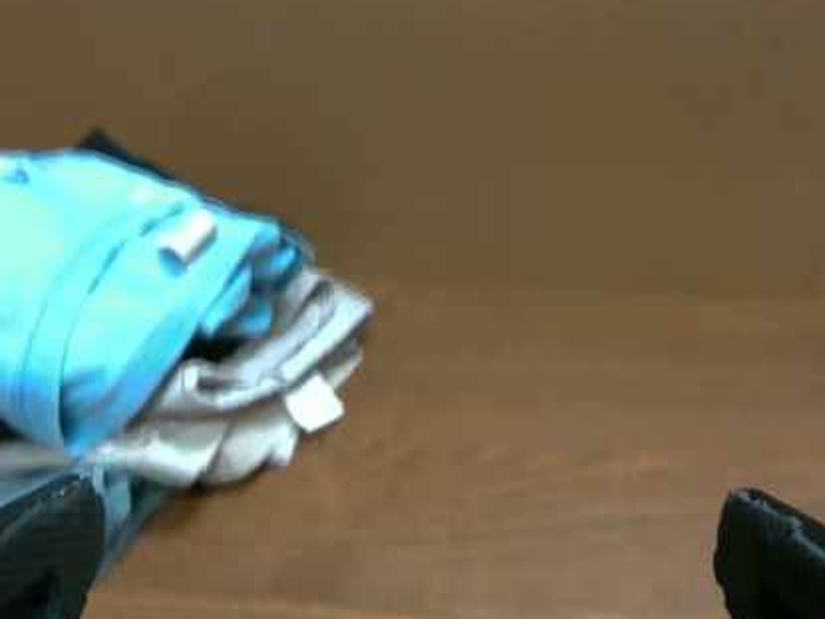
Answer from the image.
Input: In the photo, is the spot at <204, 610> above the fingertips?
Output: no
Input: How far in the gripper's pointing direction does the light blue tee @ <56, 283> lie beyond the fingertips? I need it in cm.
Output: 22
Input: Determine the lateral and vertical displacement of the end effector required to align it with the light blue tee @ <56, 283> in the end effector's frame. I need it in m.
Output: 0.18 left; 0.07 down
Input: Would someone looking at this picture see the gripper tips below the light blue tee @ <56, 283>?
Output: yes
